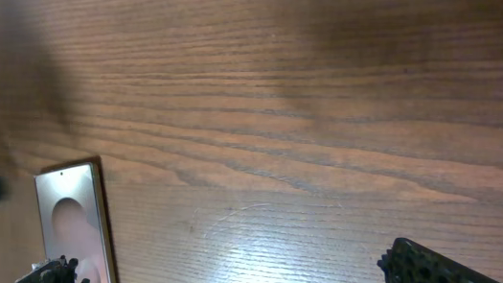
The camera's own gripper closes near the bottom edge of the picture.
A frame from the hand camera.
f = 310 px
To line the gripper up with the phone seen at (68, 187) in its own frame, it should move 14.5 centimetres to the left and 7.1 centimetres down.
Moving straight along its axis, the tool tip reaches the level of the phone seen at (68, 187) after 18.5 centimetres.
